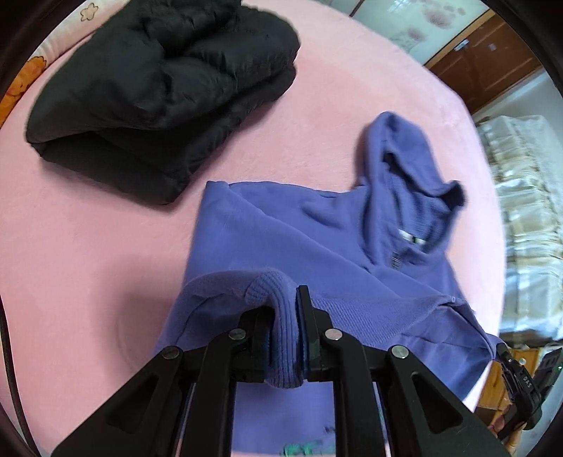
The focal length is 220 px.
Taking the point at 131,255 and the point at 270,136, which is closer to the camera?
the point at 131,255

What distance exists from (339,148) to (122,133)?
275 mm

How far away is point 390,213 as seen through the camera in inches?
9.99

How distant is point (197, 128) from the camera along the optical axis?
0.547 feet

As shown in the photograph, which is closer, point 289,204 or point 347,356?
point 347,356

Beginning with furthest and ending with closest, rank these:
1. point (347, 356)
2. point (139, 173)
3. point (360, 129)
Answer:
1. point (360, 129)
2. point (139, 173)
3. point (347, 356)

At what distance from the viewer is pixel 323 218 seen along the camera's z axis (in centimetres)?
23.1

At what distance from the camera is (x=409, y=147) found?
0.981ft

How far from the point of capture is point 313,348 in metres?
0.072

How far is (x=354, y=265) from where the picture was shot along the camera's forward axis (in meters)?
0.213

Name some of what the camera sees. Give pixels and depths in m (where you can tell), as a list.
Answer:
- purple hoodie (317, 246): 0.204 m
- folded black puffer jacket (158, 88)
- pink bed (106, 246): 0.173 m

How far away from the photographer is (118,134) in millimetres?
136

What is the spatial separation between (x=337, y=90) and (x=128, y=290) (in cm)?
45.5

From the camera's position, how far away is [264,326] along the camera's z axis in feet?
0.288

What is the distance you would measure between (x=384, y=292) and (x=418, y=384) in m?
0.181

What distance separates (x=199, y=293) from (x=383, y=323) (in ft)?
0.514

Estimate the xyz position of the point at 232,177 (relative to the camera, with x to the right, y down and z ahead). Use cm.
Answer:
(-5.3, -6.7, 23.1)

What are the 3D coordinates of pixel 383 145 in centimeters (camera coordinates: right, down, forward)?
(15.4, -13.9, 27.7)
